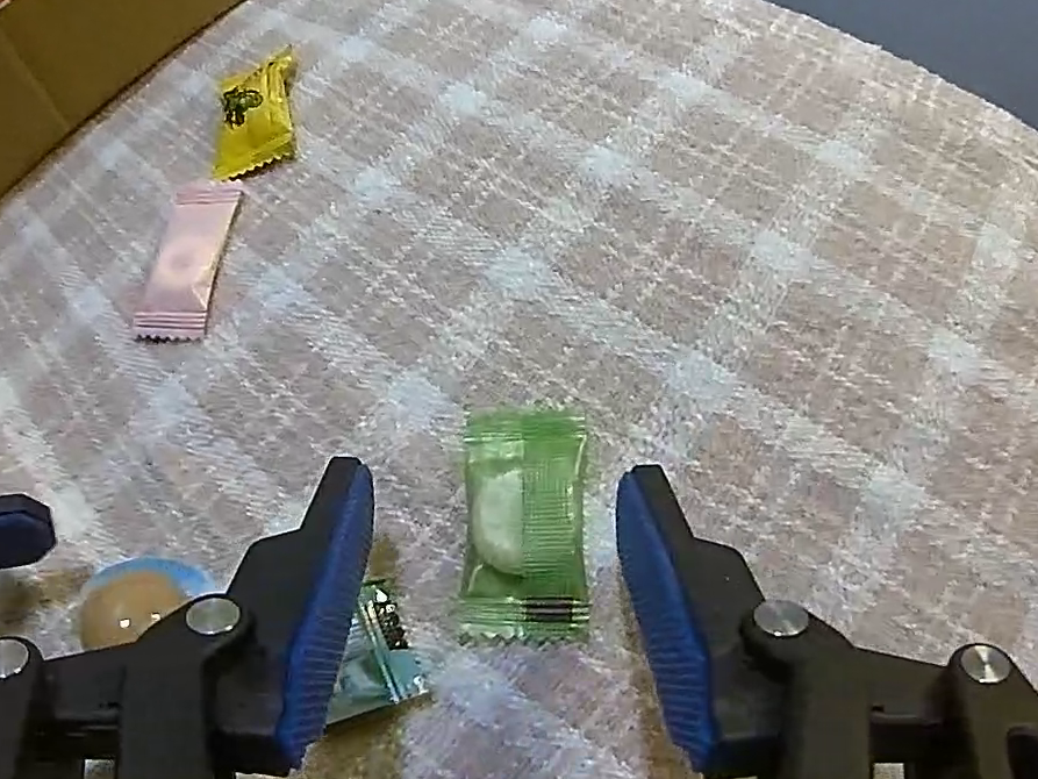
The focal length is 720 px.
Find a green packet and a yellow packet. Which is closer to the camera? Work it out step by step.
Green packet: at (524, 540), depth ≈ 13.5 cm
Yellow packet: at (253, 113), depth ≈ 20.3 cm
Depths: 13.5 < 20.3
Answer: green packet
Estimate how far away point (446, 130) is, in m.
0.197
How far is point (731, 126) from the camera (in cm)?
18.4
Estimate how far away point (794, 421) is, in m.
0.140
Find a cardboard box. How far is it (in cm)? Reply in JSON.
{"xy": [19, 78], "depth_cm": 19.7}
